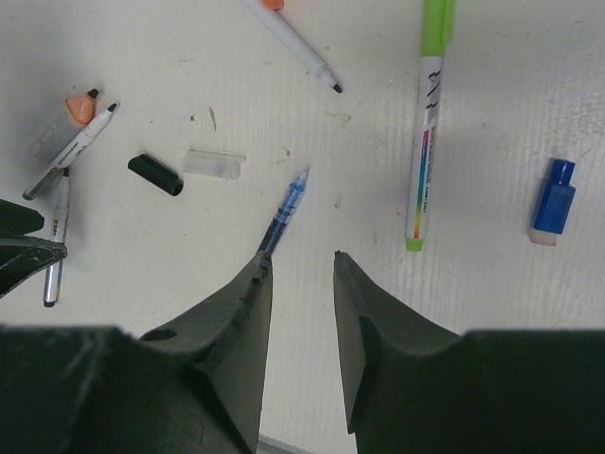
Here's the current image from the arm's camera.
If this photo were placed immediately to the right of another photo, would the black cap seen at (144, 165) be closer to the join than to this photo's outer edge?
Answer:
yes
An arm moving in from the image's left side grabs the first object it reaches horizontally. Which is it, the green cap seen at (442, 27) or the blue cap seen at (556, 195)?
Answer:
the green cap
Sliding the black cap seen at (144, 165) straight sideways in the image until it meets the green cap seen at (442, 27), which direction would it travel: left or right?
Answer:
right
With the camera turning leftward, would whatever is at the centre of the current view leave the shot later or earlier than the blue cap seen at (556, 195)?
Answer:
later
